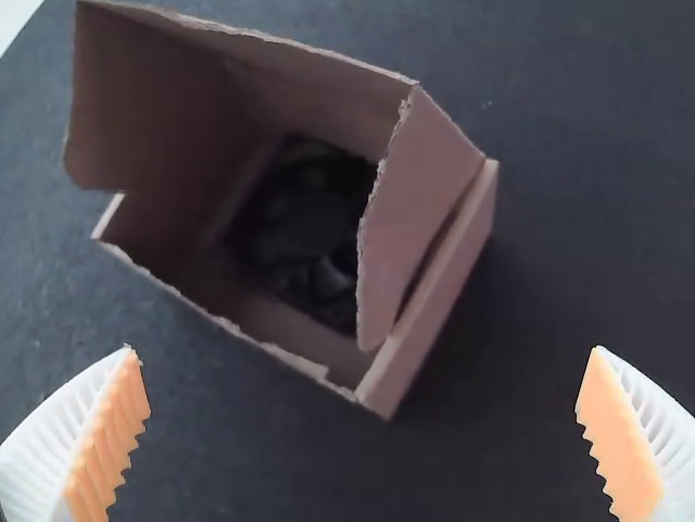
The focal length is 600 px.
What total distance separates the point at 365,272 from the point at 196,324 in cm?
20.1

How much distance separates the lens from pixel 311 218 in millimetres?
355

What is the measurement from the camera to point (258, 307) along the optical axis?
0.36m

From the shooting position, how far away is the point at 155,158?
1.016 ft

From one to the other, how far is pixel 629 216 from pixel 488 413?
0.15 m

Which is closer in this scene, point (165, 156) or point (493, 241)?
point (165, 156)

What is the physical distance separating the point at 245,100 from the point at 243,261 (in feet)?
0.32

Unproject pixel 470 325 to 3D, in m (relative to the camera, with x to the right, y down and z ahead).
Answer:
(0.065, 0.029, 0.335)

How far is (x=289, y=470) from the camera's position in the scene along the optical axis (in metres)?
0.33

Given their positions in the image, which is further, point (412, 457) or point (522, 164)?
point (522, 164)

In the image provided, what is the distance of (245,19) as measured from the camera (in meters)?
0.45

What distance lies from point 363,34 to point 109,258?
0.816 ft

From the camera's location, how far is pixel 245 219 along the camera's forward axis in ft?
1.19

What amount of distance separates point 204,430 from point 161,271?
0.337 feet

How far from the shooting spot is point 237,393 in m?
0.34

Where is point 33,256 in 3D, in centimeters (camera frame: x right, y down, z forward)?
(-25.5, -1.4, 40.9)

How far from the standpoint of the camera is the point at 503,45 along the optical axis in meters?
0.40

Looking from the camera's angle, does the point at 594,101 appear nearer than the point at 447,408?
No

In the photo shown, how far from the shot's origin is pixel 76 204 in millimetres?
416

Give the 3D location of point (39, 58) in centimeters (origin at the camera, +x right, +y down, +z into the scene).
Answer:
(-32.6, -22.3, 49.4)

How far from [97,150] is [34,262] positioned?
196 mm
